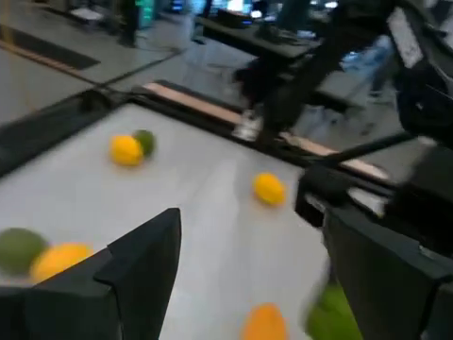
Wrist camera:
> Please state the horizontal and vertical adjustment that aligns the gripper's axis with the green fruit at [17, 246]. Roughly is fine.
0.24 m to the left; 0.13 m down.
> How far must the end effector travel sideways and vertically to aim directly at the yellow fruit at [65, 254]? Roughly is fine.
0.19 m to the left; 0.14 m down.
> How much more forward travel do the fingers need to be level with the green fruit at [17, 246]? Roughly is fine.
Approx. 0.19 m.
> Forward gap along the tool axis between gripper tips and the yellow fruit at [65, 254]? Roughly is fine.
Approx. 0.19 m.
